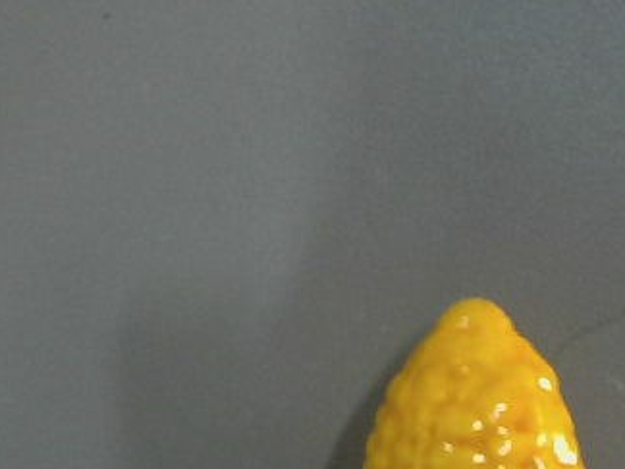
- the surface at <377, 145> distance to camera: 16.1 cm
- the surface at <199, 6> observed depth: 16.1 cm
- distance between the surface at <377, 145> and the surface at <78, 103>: 5.4 cm
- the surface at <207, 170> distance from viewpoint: 16.3 cm
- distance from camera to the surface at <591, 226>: 15.8 cm
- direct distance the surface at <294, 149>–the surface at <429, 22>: 3.3 cm
